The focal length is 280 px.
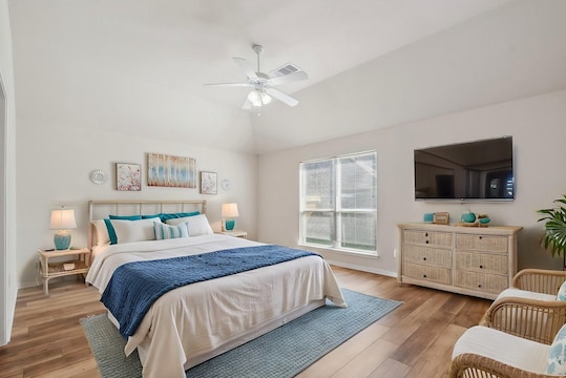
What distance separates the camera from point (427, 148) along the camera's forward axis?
390 centimetres

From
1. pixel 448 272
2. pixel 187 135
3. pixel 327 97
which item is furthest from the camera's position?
pixel 187 135

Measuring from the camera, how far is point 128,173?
15.8ft

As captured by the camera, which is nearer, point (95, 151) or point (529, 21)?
point (529, 21)

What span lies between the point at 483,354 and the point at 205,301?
1780 millimetres

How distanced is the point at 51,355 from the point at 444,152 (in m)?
4.67

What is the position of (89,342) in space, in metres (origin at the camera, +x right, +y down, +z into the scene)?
(-1.66, 1.33, 2.43)

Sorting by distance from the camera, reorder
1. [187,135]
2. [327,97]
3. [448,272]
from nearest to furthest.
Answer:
[448,272], [327,97], [187,135]

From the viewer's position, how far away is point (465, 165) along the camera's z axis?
11.6ft

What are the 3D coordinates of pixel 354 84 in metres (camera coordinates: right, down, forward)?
(1.02, -1.47, 3.97)

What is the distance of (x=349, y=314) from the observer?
289cm

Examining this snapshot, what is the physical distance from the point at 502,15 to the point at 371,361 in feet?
10.8

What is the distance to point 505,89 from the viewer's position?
3189 mm

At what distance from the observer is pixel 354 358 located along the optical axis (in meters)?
2.12

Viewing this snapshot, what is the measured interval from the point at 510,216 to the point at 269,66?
11.5 ft

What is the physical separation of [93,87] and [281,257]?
3543 mm

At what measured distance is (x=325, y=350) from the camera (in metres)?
2.23

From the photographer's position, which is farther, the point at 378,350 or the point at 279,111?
the point at 279,111

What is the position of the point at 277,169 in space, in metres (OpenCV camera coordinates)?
(-0.10, -0.42, 6.20)

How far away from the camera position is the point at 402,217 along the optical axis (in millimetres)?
4217

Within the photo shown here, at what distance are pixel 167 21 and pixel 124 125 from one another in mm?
2387

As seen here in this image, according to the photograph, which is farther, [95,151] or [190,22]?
[95,151]

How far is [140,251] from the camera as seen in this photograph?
333cm
